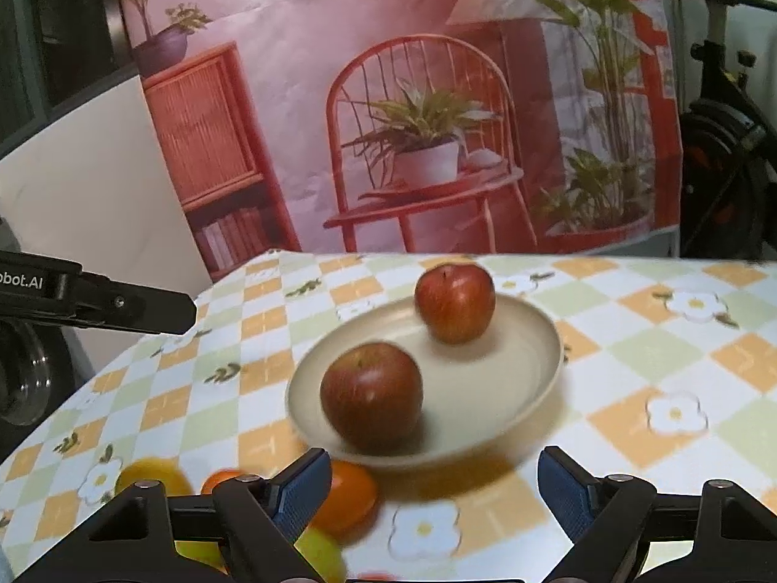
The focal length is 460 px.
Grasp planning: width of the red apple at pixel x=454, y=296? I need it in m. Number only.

0.059

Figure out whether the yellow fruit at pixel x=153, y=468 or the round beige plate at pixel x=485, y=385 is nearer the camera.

yellow fruit

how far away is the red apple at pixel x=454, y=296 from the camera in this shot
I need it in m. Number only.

0.329

